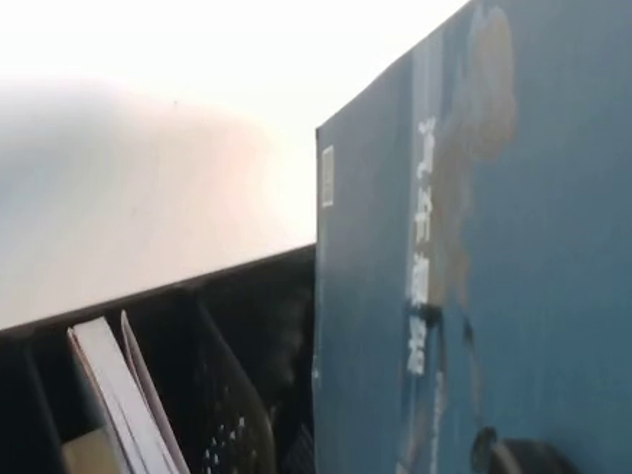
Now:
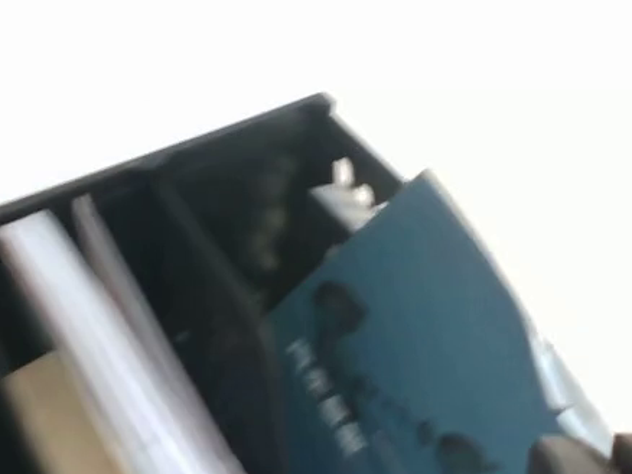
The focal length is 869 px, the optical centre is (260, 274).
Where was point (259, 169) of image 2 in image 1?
[280, 298]
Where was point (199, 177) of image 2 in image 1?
[230, 300]
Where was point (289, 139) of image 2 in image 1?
[306, 275]
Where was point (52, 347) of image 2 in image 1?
[99, 425]
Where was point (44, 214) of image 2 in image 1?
[99, 321]
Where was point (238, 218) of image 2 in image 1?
[262, 338]
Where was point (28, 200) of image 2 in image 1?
[88, 309]
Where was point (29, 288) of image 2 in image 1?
[86, 376]
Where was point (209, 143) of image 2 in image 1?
[239, 274]
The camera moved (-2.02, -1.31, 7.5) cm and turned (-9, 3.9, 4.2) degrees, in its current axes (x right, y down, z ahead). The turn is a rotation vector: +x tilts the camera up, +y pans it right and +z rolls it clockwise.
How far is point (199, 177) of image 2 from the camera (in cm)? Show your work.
Same point in image 1: (230, 300)
Lens distortion: small
Without the rotation = (230, 300) rotated by (9, -3.9, -4.2) degrees = (167, 167)
Shift in x = 167 - 199 = -32 px
Pixels from centre = 167 - 260 = -93 px
Depth = (focal length * move right - pixels from centre * move ahead) / shift = (869 * (-2.02) - (-93) * 7.5) / (-32) = (-1755.38 - (-697.5)) / (-32) = -1057.88 / (-32) = 33.1 cm
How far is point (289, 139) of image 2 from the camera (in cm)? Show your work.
Same point in image 1: (306, 275)
Lens distortion: small
Without the rotation = (306, 275) rotated by (9, -3.9, -4.2) degrees = (242, 136)
Shift in x = 242 - 289 = -47 px
Pixels from centre = 242 - 260 = -18 px
Depth = (focal length * move right - pixels from centre * move ahead) / shift = (869 * (-2.02) - (-18) * 7.5) / (-47) = (-1755.38 - (-135)) / (-47) = -1620.38 / (-47) = 34.5 cm
